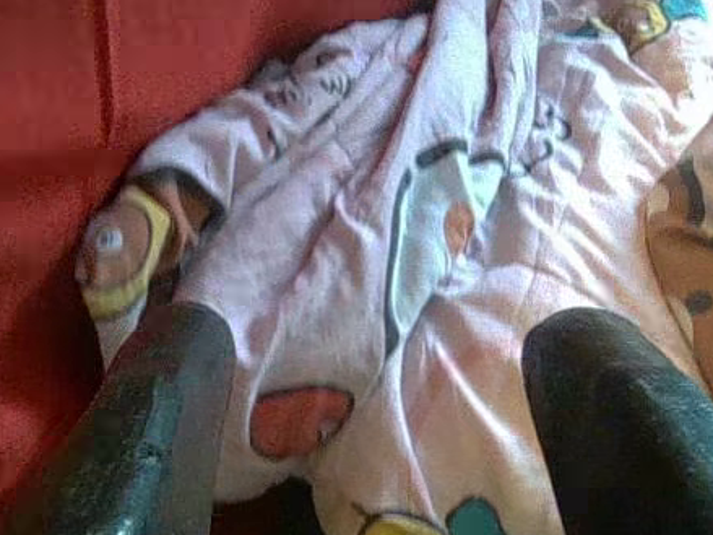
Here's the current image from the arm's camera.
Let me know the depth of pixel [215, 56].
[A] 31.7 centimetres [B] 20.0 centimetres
[A]
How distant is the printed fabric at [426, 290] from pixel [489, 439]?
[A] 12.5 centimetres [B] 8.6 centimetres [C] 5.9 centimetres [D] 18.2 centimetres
[B]
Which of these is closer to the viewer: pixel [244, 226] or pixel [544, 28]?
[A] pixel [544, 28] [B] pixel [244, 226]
[B]
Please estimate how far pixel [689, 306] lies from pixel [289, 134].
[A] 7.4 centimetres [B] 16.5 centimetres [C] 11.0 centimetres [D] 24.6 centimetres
[D]
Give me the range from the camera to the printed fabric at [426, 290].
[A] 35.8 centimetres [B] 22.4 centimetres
[A]
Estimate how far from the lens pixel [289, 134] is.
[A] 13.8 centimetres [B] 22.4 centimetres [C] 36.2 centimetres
[C]
